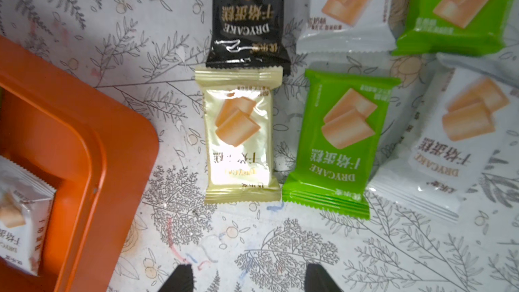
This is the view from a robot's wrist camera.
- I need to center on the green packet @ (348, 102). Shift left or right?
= right
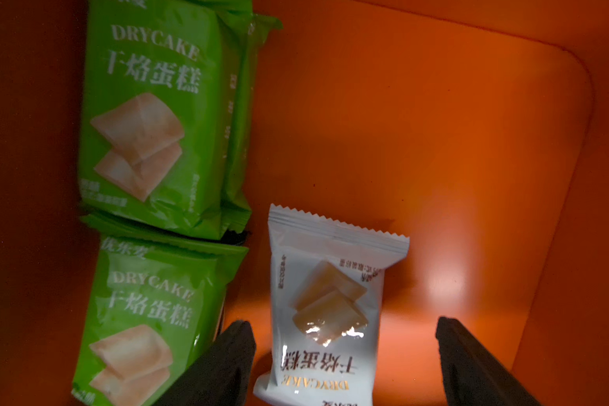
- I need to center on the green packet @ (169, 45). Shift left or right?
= left
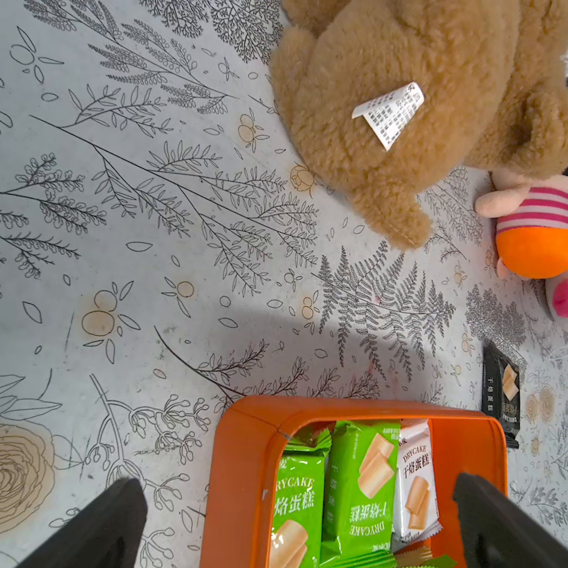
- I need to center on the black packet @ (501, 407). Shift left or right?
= right
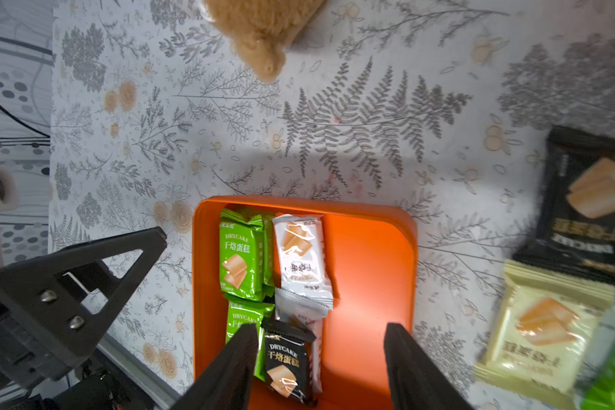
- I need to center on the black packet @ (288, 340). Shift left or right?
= left
